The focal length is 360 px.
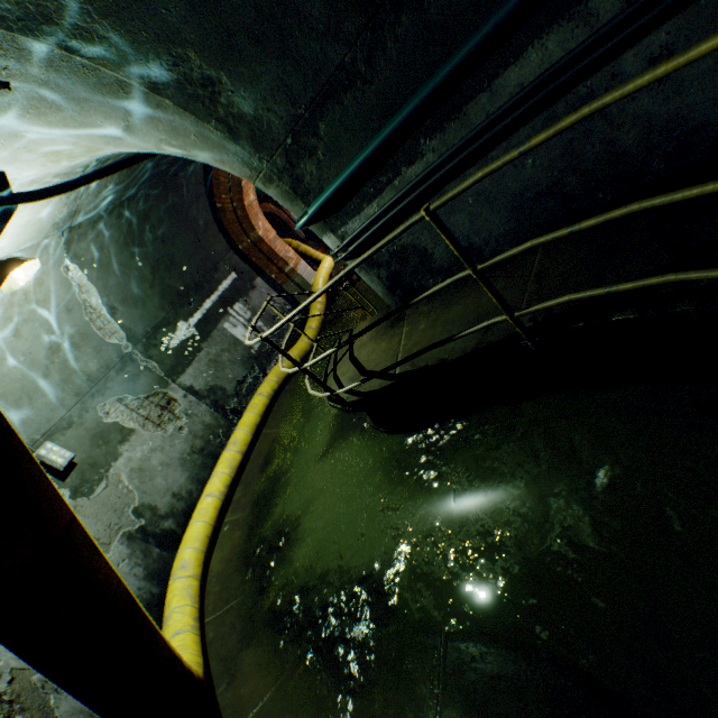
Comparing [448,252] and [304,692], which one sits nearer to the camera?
[304,692]

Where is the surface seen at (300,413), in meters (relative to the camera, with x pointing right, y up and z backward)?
(-1.20, -1.11, -7.29)

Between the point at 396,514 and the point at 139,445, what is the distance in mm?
4560

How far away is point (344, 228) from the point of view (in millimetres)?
3979

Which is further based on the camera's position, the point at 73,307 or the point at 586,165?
the point at 73,307

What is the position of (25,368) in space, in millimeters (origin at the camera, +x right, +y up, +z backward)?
(-4587, -131, -4934)

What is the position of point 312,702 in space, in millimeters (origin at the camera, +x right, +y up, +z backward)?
(-381, -2815, -2939)

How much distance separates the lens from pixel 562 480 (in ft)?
9.30

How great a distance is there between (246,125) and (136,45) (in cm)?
91

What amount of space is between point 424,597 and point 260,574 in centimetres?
258

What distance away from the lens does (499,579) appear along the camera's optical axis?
2.70 meters

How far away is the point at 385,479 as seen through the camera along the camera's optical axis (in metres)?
4.35

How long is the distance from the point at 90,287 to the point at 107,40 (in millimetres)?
4441

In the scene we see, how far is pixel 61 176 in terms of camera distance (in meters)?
4.04

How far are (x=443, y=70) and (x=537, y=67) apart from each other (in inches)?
25.8

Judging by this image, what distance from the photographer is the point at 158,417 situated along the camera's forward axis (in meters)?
6.45

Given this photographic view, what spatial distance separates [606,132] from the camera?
2686mm

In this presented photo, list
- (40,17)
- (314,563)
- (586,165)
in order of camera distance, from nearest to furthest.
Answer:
(40,17), (586,165), (314,563)

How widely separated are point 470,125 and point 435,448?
10.2 ft

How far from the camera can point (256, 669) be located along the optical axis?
140 inches

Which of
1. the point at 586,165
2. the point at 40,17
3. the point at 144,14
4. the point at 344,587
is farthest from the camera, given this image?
the point at 344,587

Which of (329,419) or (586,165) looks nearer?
(586,165)

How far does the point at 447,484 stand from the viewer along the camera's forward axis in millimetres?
3635
